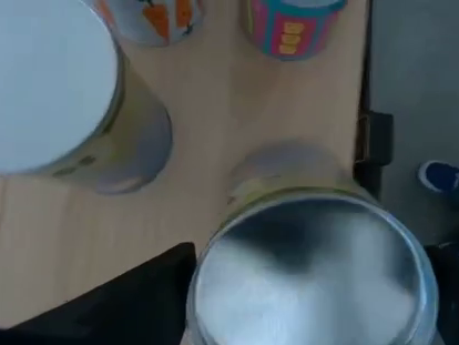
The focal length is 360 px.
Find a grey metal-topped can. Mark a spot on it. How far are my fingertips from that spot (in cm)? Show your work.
Where the fingertips would meet: pixel (316, 265), depth ~ 11.0 cm
Grey metal-topped can: pixel (312, 294), depth ~ 9.7 cm
Forward = object depth - fingertip depth = 9.7 - 11.0 = -1.3 cm
Right of the fingertips ~ -0.2 cm
Down from the fingertips ~ 0.6 cm
Total distance = sqrt(forward**2 + right**2 + down**2) = sqrt((-1.3)**2 + (-0.2)**2 + 0.6**2) = 1.4 cm
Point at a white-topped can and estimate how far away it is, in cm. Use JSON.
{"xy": [20, 82], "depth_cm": 11.6}
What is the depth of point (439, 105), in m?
1.257
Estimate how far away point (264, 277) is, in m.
0.096
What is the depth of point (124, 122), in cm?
13.0
